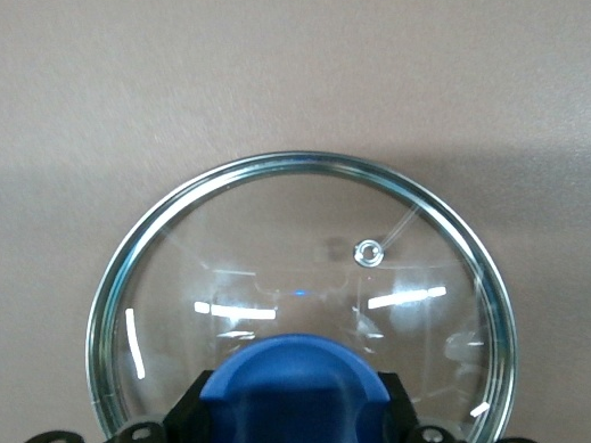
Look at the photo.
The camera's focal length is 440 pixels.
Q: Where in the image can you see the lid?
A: (301, 273)
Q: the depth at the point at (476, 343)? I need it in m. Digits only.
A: 0.173
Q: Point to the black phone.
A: no black phone in this image
